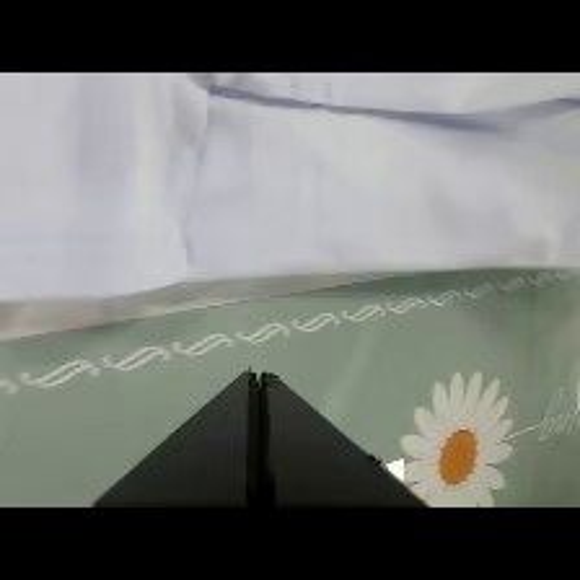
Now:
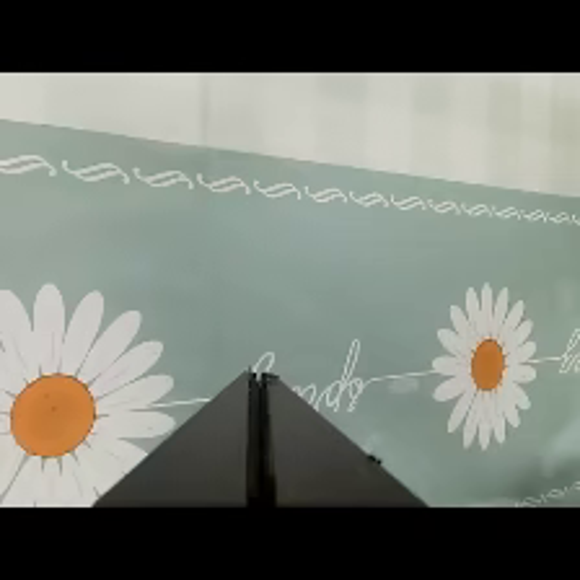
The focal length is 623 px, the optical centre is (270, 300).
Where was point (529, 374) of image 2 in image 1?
[505, 452]
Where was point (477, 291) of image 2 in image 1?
[446, 384]
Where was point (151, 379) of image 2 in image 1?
out of view
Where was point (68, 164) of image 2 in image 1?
out of view
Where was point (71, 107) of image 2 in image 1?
out of view
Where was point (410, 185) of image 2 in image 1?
[364, 291]
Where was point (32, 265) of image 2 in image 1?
out of view
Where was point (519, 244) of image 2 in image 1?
[493, 320]
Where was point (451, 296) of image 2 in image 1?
[416, 398]
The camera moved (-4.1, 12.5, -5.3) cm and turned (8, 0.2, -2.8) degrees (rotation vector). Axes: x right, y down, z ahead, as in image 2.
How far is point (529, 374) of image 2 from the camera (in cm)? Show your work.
Match in image 1: (505, 452)
Lens distortion: small
Corrected for the turn = (505, 452) rotated by (-8, -0.2, 2.8) degrees = (503, 560)
Parallax in y = 560 - 374 = 186 px
Pixels from centre = 560 - 300 = 260 px
Depth = (focal length × move down - pixels from centre × move ahead) / parallax = (623 × 12.5 - 260 × (-5.3)) / 186 = (7787.5 - (-1378)) / 186 = 9165.5 / 186 = 49.3 cm
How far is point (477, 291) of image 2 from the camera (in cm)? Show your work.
Match in image 1: (446, 384)
Lens distortion: small
Corrected for the turn = (446, 384) rotated by (-8, -0.2, 2.8) degrees = (442, 484)
Parallax in y = 484 - 291 = 193 px
Pixels from centre = 484 - 300 = 184 px
Depth = (focal length × move down - pixels from centre × move ahead) / parallax = (623 × 12.5 - 184 × (-5.3)) / 193 = (7787.5 - (-975.2)) / 193 = 8762.7 / 193 = 45.4 cm
